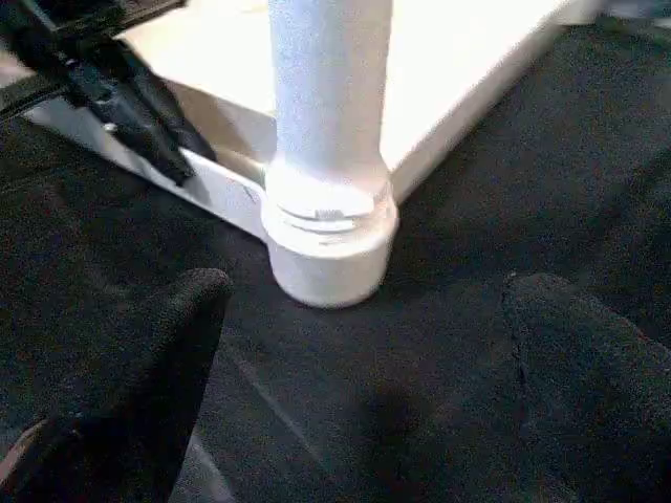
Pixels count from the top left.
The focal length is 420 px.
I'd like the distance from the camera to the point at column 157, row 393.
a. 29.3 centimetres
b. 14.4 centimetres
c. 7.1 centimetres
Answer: c
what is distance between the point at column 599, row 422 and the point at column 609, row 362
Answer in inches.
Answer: 0.4 inches
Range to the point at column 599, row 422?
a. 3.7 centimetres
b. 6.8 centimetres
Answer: b
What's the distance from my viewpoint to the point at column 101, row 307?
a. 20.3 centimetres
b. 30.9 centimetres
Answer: a
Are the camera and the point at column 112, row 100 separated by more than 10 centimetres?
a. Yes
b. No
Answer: a
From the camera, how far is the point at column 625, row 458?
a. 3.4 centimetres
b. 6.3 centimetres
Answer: b
